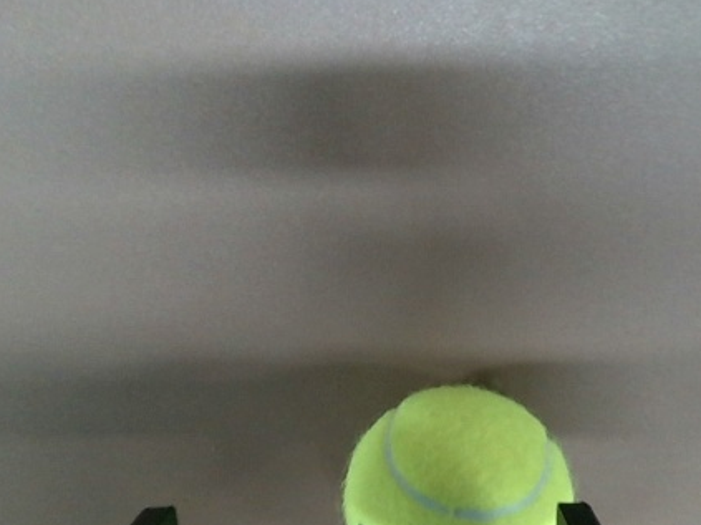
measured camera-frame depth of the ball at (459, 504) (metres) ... 0.164
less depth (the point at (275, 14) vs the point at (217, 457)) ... point at (275, 14)
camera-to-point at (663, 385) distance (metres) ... 0.203
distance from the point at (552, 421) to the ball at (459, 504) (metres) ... 0.064
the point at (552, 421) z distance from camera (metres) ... 0.213
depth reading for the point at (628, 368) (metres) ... 0.203
